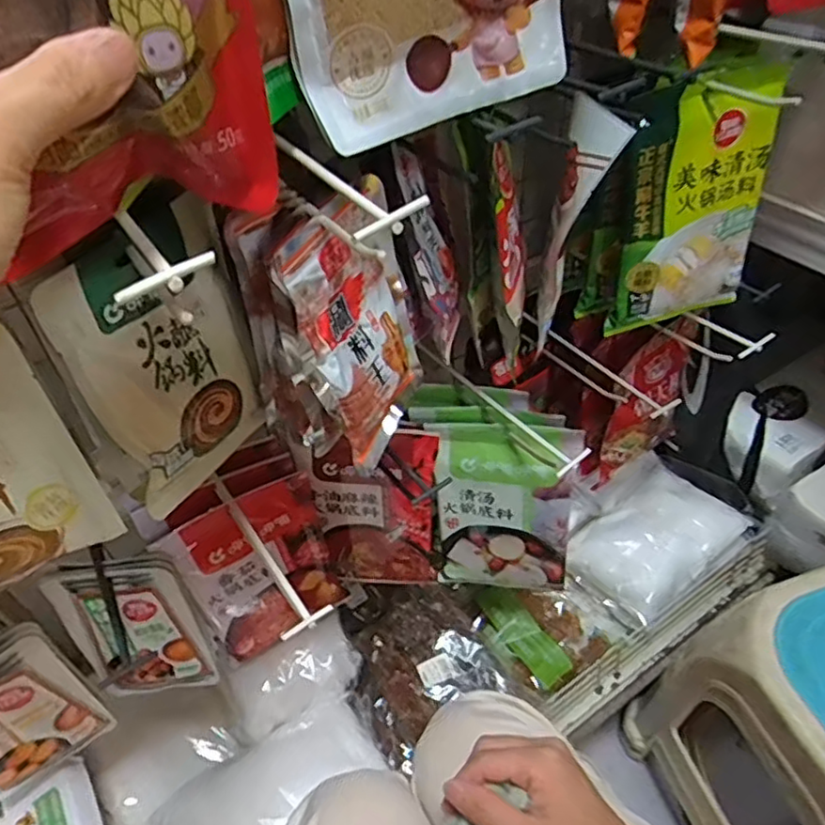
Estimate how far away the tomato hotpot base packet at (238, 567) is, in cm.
65.8
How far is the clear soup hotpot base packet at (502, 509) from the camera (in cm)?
67.5
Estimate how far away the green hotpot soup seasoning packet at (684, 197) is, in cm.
55.9
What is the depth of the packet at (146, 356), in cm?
39.6
